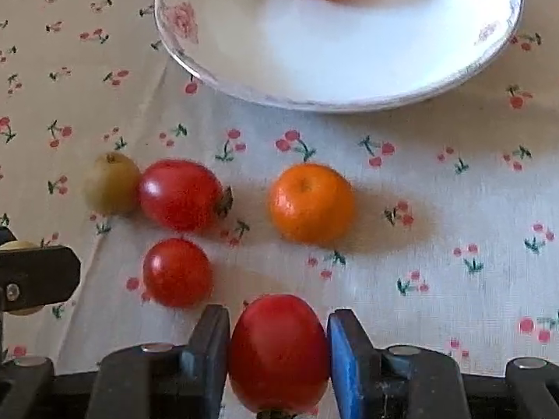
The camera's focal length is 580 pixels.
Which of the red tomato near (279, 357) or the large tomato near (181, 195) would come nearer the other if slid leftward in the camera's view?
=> The red tomato.
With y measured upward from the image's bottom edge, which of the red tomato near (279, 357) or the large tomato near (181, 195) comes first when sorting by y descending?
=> The large tomato.
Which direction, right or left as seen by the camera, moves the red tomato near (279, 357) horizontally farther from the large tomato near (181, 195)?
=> Right.
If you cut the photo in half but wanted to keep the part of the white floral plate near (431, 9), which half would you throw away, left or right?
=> Left.
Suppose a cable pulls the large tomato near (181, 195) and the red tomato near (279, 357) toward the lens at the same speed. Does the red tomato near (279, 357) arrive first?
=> Yes.
